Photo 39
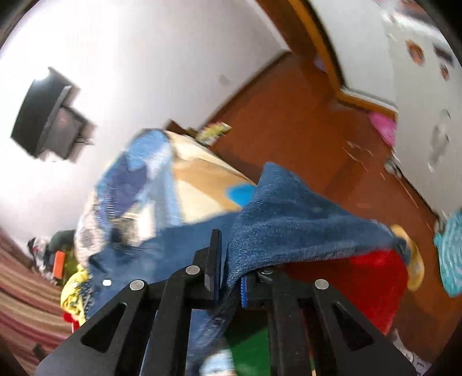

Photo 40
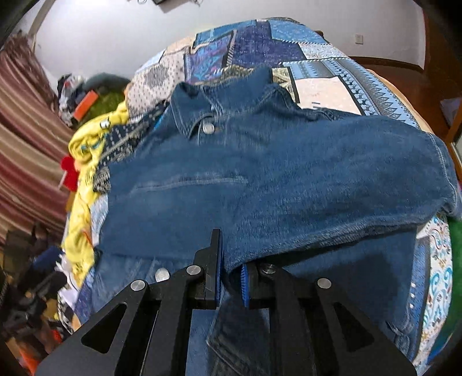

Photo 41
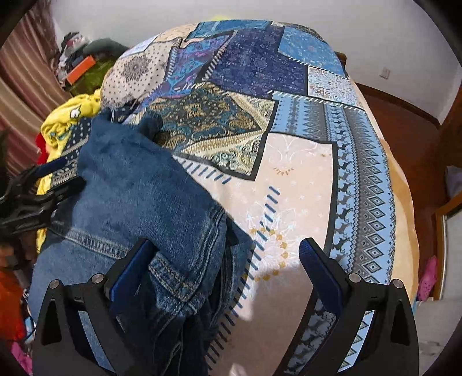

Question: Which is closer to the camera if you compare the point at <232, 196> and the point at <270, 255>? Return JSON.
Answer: {"estimate": "point at <270, 255>"}

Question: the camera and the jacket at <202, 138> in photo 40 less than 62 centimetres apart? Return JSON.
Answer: {"estimate": true}

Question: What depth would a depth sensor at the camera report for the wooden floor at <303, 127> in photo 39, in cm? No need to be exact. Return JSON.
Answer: {"estimate_cm": 96}

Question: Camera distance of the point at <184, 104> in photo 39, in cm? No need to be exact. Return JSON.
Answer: {"estimate_cm": 144}

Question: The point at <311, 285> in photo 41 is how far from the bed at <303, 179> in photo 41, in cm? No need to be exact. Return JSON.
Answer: {"estimate_cm": 11}

